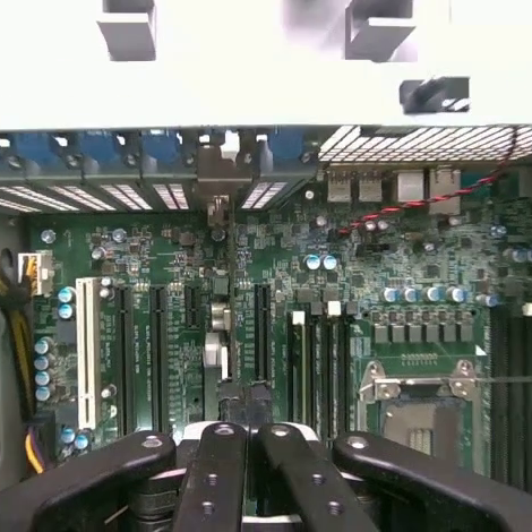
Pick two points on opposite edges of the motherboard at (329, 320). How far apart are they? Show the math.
Real size ≈ 27.7 cm
Edges: (34, 313), (492, 325)
Size in pixels = √((492 − 34)² + (325 − 313)²) = 458 px
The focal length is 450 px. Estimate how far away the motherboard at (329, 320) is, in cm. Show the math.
Depth = focal length × real size ÷ size in pixels = 450 × 27.7 ÷ 458 = 27.2 cm
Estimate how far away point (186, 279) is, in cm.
26.5
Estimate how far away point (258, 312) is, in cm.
26.2
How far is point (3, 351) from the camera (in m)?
0.242
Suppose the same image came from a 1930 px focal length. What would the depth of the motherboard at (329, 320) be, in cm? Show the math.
Depth = focal length × real size ÷ size in pixels = 1930 × 27.7 ÷ 458 = 116.7 cm
